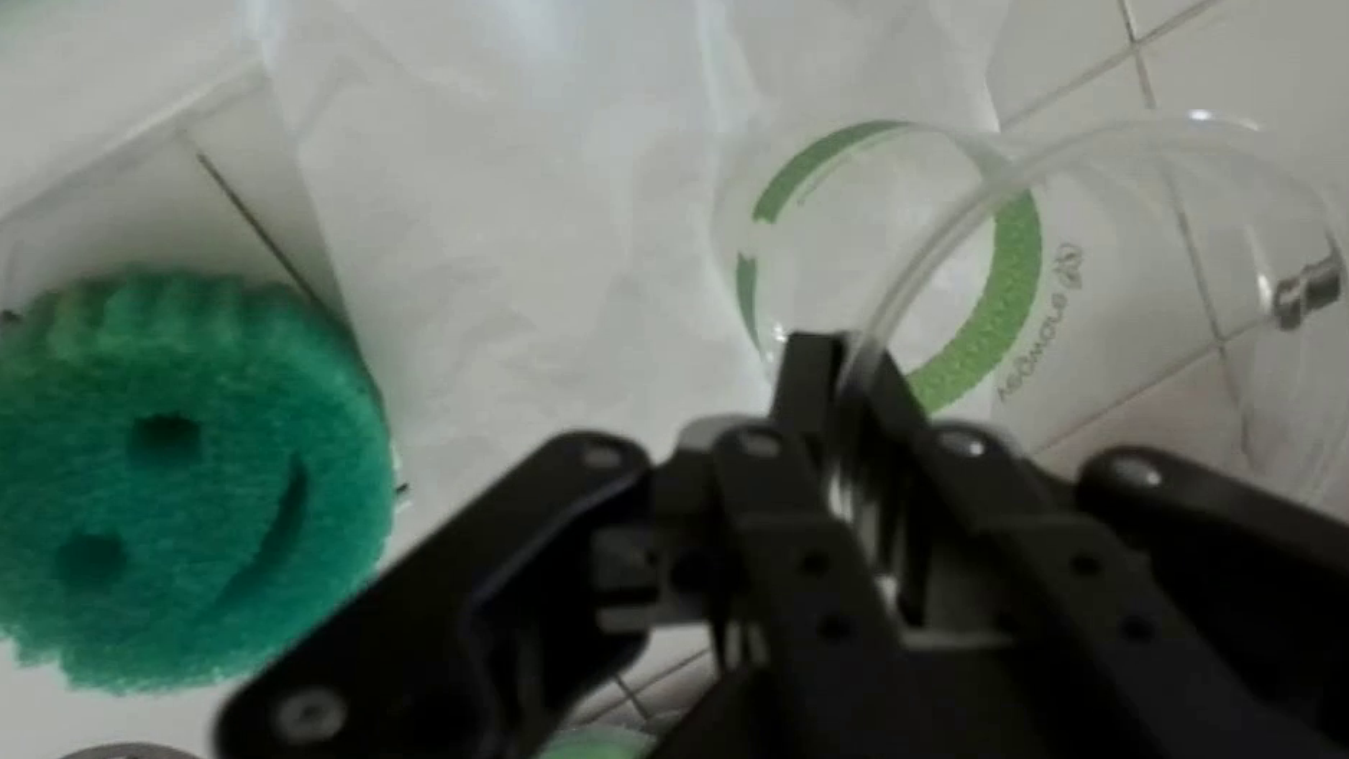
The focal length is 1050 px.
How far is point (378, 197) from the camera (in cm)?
25.6
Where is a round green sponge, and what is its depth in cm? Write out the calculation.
Pixel: (157, 498)
Edge pixels: (126, 269), (175, 689)
Span in pixels = √((175 - 126)² + (689 - 269)²) = 423 px
True span ≈ 10.0 cm
Distance = focal length · true span / span in pixels = 1050 · 10.0 / 423 = 24.8 cm
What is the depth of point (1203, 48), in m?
0.295
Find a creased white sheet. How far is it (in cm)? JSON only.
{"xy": [519, 97], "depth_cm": 25.5}
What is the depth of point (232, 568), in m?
0.244
